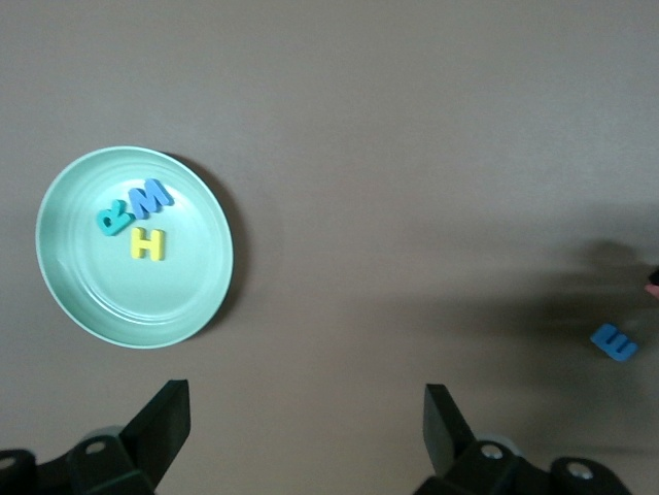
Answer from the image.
Of the surface at (594, 94) and the surface at (117, 293), the shallower in depth is the surface at (594, 94).
The surface at (428, 309) is at a depth of 401 mm.
Depth comparison of the surface at (638, 61) and the surface at (13, 318): the farther is the surface at (13, 318).
